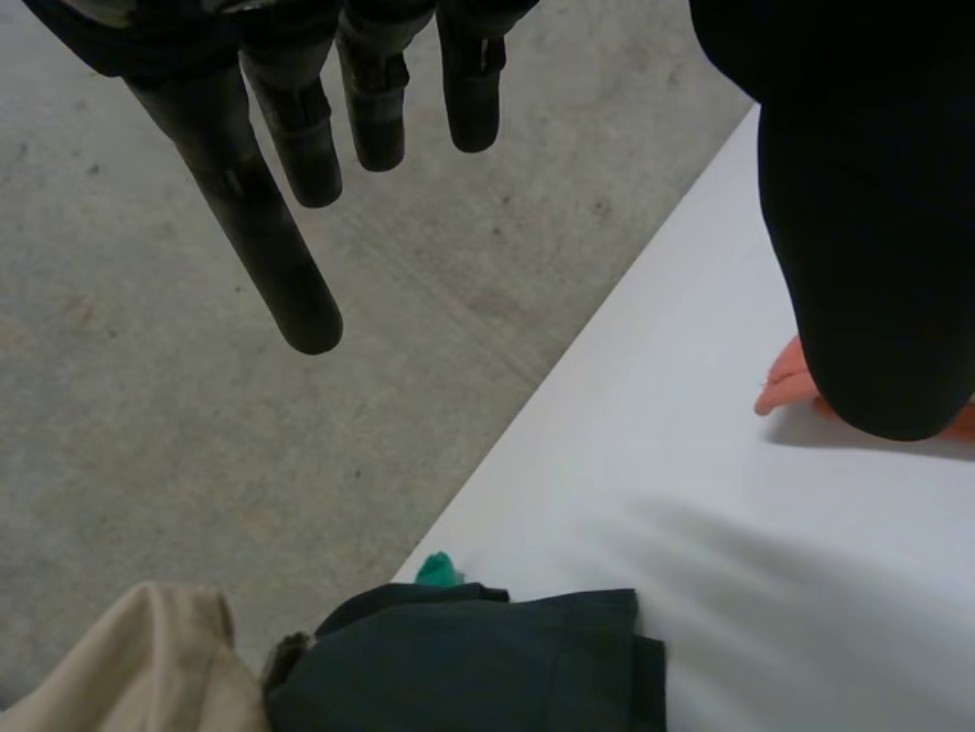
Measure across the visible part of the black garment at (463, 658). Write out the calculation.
Actual size ~ 15.7 cm
Opposite edges: (302, 658), (663, 658)
Apparent size = 663 - 302 = 361 px
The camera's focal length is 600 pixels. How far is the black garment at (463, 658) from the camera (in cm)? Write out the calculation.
Distance = focal length * actual size / apparent size = 600 * 15.7 / 361 = 26.1 cm
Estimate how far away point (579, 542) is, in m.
0.384
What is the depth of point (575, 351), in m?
0.679
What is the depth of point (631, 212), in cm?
73.7
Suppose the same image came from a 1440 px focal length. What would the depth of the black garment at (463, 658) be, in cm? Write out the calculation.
Distance = focal length * actual size / apparent size = 1440 * 15.7 / 361 = 62.6 cm
